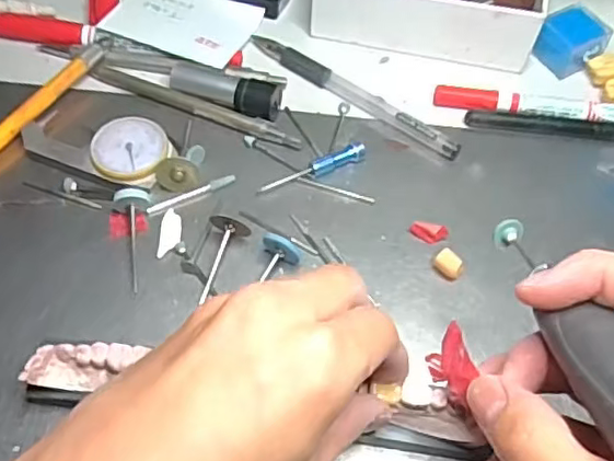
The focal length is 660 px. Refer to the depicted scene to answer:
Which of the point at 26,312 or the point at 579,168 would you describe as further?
the point at 579,168

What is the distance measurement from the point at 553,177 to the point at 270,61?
6.48 inches

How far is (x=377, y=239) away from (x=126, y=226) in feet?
0.391

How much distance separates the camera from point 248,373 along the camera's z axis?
17.0 cm

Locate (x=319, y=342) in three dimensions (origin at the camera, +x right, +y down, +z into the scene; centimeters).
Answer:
(0.3, 2.9, 17.3)

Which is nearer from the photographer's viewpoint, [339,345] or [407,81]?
[339,345]

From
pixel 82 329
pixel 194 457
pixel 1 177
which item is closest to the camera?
pixel 194 457

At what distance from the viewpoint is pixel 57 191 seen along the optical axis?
32.2cm

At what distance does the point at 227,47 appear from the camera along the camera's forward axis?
38.0 centimetres

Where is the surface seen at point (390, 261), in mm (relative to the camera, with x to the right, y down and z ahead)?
(39, 15, 313)

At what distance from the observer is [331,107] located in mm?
367

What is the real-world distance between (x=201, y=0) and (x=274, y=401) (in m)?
0.303

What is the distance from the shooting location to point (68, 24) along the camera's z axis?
0.395 meters

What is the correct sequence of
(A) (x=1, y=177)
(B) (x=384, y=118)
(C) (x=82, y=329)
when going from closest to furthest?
1. (C) (x=82, y=329)
2. (A) (x=1, y=177)
3. (B) (x=384, y=118)

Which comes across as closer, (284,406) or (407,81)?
(284,406)

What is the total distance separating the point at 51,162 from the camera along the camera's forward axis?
333 mm

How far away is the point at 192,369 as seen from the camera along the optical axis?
0.565 feet

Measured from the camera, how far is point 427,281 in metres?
0.307

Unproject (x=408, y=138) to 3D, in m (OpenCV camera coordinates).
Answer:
(0.053, -0.048, 0.356)

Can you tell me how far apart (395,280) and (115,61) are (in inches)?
7.81

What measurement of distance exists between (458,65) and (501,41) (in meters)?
0.027

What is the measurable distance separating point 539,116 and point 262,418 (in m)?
0.263

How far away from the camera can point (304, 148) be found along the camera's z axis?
1.144 feet
